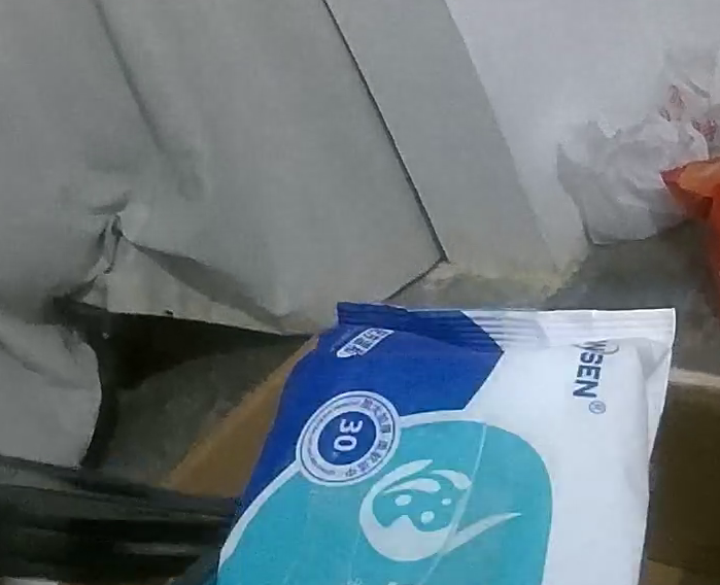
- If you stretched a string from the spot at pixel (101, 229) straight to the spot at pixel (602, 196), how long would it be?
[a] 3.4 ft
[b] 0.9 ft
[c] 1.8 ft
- [a] 3.4 ft
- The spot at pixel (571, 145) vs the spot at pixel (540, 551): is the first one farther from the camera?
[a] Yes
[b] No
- [a] Yes
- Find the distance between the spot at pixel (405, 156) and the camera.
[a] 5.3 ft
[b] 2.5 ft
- [a] 5.3 ft
